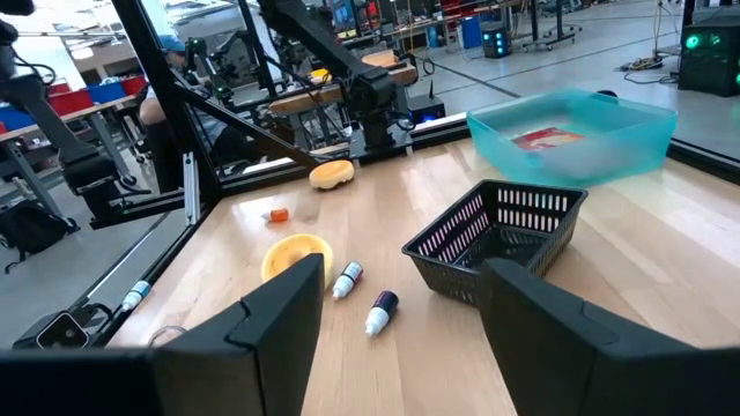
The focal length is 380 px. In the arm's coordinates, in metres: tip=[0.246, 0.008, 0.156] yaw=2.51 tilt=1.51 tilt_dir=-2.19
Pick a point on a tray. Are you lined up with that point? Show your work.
Tray: at (624, 139)
Where the gripper would land, going straight down: below the image
Error right in the image: about 0.268 m
Error up in the image: about 0.335 m
Image right, in the arm's axes = (cos(yaw), sin(yaw)) = (cos(2.51), sin(2.51)) = (-0.807, 0.590)
Image up, in the arm's axes = (-sin(yaw), cos(yaw)) = (-0.590, -0.807)
Move = error right * image right + error up * image up = 0.268 * (-0.807, 0.590) + 0.335 * (-0.590, -0.807) = (-0.414, -0.112) m
Goal = tip + move = (0.246, 0.008) + (-0.414, -0.112) = (-0.168, -0.104) m
Distance to move = sqrt((-0.414)^2 + (-0.112)^2) = 0.429 m
Lined up (within 0.02 m)? 0.429 >= 0.02, so no
